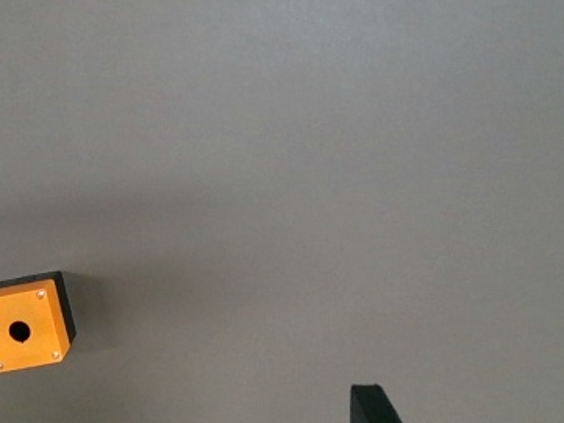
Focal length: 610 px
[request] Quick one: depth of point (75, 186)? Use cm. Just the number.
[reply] 61.4
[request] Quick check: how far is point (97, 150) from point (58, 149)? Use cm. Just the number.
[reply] 4.1
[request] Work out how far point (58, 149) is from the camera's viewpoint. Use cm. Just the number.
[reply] 60.5
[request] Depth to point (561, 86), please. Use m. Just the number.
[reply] 0.645
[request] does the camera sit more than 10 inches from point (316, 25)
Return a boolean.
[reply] True
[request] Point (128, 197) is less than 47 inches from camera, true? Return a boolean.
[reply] True
